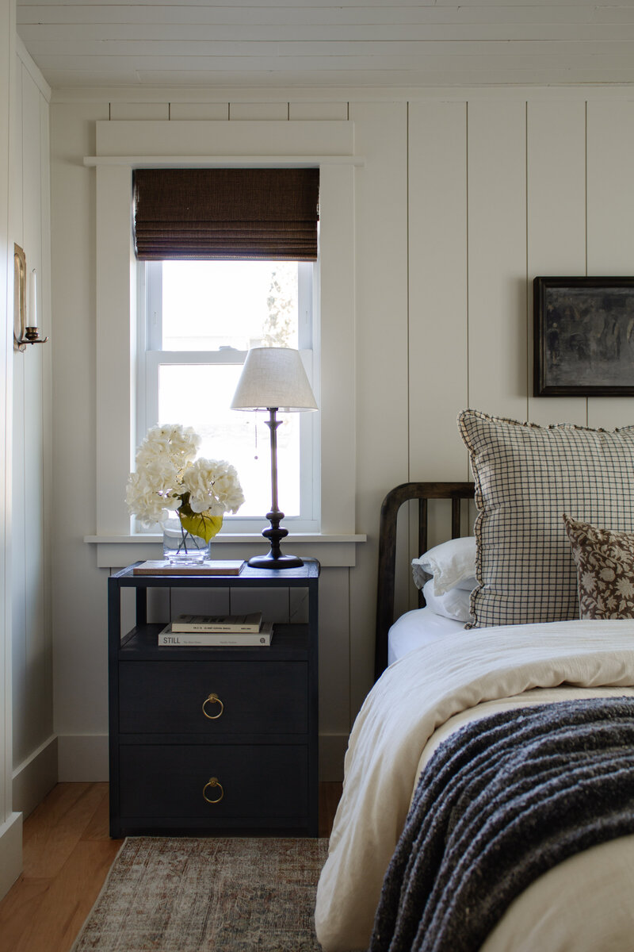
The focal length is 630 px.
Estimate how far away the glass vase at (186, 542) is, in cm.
197.6
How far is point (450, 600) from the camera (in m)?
1.862
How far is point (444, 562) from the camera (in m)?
1.923
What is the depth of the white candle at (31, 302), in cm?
197.0
